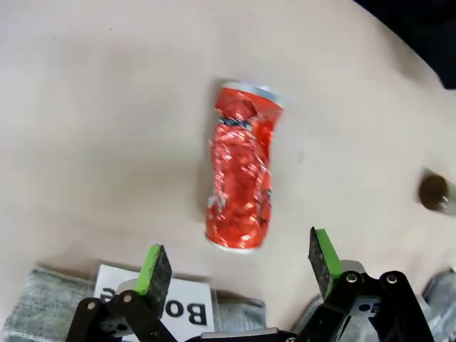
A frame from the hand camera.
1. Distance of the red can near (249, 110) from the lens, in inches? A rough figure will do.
Estimated at 7 inches.
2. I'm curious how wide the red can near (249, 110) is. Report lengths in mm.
Around 44 millimetres across.
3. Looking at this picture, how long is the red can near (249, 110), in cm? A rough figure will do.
Around 12 centimetres long.
